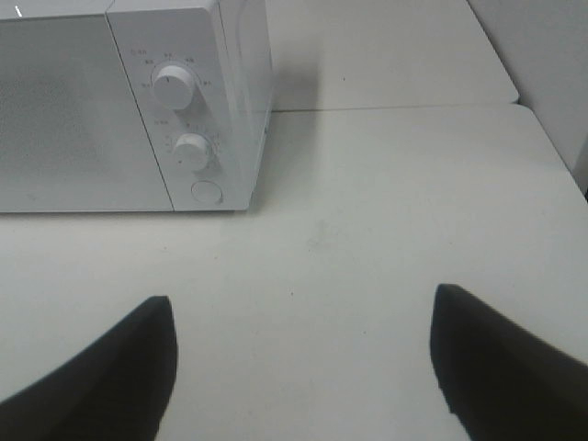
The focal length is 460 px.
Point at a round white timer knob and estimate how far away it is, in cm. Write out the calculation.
Location: (175, 83)
Edge pixels: (174, 64), (174, 109)
Span in pixels = 109 − 64 = 45 px
Physical span ≈ 4.1 cm
Depth = focal length × physical span ÷ span in pixels = 460 × 4.1 ÷ 45 = 41.9 cm
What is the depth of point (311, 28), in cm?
98.8
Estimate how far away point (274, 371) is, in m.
0.41
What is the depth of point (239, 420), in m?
0.38
